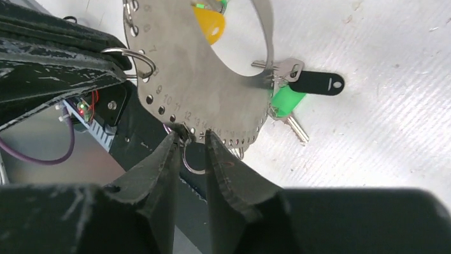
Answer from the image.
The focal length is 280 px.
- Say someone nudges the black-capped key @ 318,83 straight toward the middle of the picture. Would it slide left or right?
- left
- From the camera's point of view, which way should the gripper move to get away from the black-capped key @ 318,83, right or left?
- left
